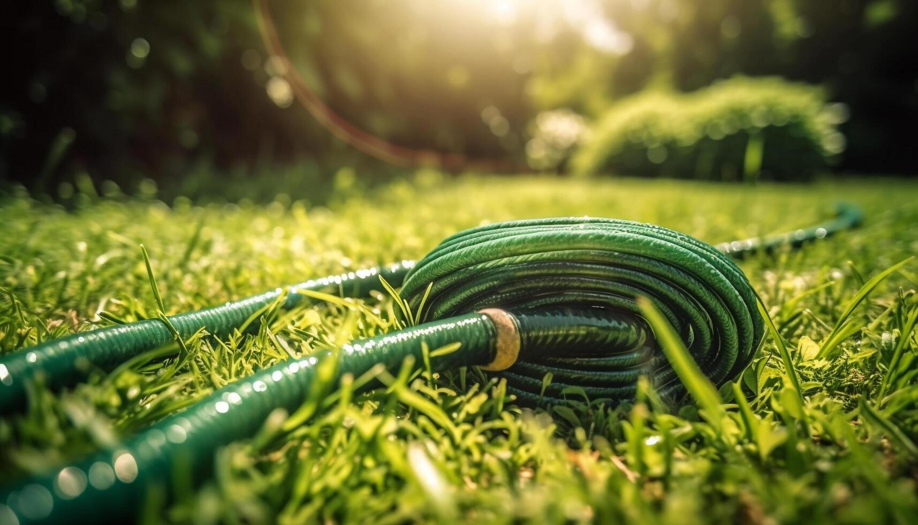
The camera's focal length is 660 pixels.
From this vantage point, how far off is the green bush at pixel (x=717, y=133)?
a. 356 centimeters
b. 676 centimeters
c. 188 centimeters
a
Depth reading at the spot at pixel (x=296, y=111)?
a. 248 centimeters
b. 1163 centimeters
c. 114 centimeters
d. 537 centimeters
a
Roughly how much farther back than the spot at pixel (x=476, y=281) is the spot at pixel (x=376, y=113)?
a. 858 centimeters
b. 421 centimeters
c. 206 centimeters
c
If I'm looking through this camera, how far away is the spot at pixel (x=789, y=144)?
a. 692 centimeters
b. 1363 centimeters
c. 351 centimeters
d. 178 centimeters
c
